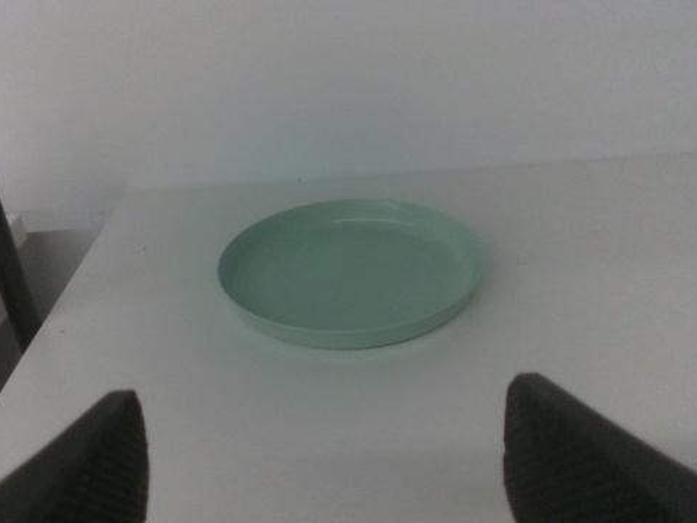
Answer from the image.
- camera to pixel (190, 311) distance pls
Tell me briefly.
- The depth is 17.9 inches.
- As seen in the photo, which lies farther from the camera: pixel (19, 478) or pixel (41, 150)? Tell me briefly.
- Pixel (41, 150) is further away.
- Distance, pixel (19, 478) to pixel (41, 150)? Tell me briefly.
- Straight line: 24.0 inches.
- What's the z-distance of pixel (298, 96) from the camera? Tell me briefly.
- I'd say 24.0 inches.
